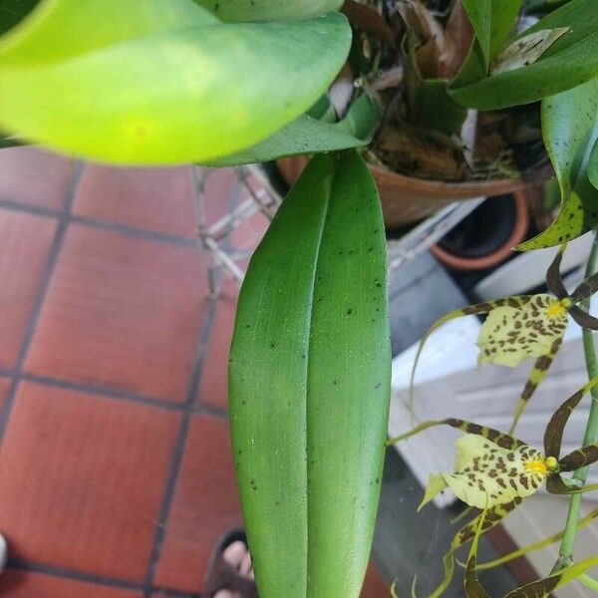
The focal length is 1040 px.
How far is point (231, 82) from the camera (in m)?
0.41
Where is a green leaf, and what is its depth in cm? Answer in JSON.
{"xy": [312, 137], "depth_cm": 58.7}
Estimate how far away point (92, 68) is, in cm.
39.1
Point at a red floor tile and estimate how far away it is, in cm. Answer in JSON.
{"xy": [122, 314], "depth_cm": 122.8}
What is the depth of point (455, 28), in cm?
71.8
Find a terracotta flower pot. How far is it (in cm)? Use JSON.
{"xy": [412, 191], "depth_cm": 73.6}
